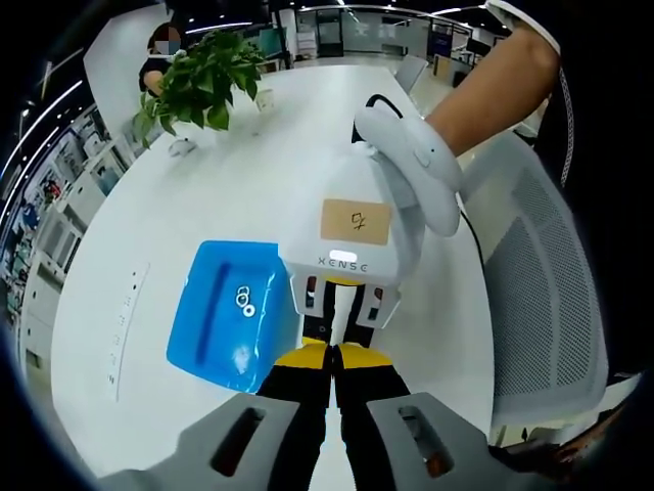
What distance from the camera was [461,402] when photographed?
169 millimetres

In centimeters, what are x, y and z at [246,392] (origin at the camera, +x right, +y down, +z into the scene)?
(-7.8, 13.4, 15.4)

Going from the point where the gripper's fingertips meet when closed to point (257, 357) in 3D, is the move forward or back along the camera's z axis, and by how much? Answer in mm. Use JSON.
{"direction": "forward", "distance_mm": 59}

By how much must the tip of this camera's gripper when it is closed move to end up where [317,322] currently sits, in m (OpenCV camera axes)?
(-0.015, 0.004, 0.052)

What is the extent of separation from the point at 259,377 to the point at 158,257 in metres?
0.309

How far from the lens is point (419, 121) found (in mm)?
68

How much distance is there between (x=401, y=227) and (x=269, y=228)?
10.85 inches

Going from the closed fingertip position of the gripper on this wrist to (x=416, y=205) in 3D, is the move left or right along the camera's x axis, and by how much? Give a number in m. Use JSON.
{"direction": "right", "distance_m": 0.033}

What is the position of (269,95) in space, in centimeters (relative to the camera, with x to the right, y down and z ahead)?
(-20.4, -49.1, 55.9)

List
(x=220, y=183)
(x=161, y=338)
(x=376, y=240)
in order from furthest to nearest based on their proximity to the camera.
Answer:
(x=220, y=183)
(x=161, y=338)
(x=376, y=240)

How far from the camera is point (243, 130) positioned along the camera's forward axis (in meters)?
0.554

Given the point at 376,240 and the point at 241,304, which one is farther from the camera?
the point at 241,304

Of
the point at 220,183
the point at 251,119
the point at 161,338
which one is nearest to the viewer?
the point at 161,338

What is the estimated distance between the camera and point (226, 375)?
0.188m

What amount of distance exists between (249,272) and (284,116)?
541 millimetres

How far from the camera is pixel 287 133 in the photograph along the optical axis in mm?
506

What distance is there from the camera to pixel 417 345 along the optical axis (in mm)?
219

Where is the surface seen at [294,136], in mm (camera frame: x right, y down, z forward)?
(-94, -278, 492)

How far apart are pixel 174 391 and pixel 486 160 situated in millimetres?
621

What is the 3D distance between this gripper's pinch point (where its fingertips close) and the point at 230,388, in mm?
132

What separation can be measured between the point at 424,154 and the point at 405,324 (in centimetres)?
21.7

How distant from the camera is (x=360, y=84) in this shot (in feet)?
2.588

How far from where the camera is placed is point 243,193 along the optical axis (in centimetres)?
37.9

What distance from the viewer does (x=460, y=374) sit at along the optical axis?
19.0 centimetres

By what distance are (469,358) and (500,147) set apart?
340mm

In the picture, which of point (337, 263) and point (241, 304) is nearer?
point (337, 263)
